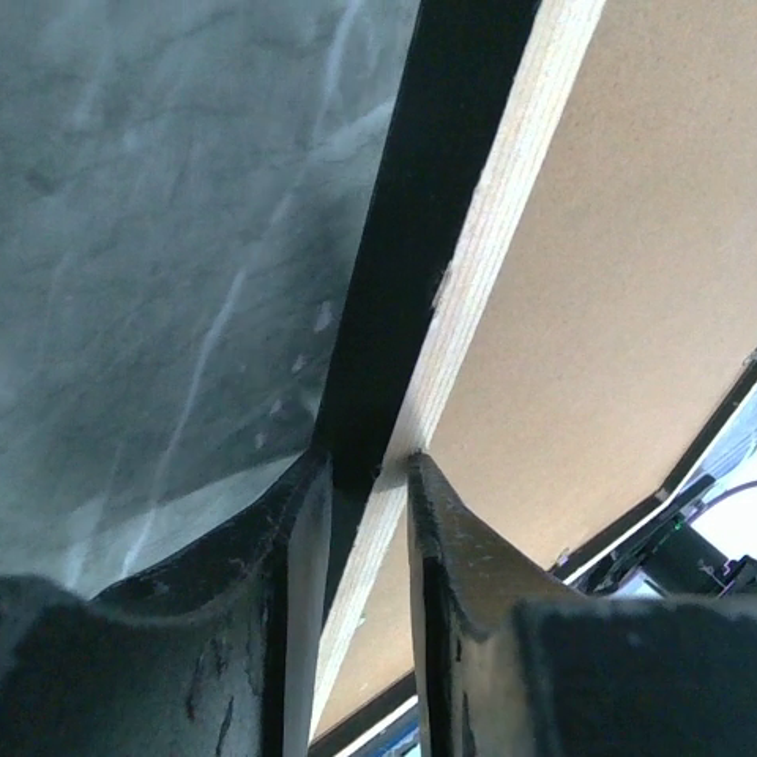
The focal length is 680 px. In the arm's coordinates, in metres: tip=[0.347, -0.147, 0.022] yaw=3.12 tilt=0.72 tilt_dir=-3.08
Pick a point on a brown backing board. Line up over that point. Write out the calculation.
Brown backing board: pixel (749, 109)
Where the gripper would land: (369, 462)
Error right in the image ≈ 0.147 m
Error up in the image ≈ 0.032 m
Image right, in the arm's axes = (cos(yaw), sin(yaw)) = (cos(3.12), sin(3.12)) = (-1.000, 0.022)
Image up, in the arm's axes = (-sin(yaw), cos(yaw)) = (-0.022, -1.000)
Move = error right × image right + error up × image up = 0.147 × (-1.000, 0.022) + 0.032 × (-0.022, -1.000) = (-0.148, -0.029) m
Goal = tip + move = (0.347, -0.147) + (-0.148, -0.029) = (0.199, -0.176) m
Distance to move = √((-0.148)² + (-0.029)²) = 0.151 m
Lined up to begin with (within 0.02 m)? 0.151 ≥ 0.02, so no
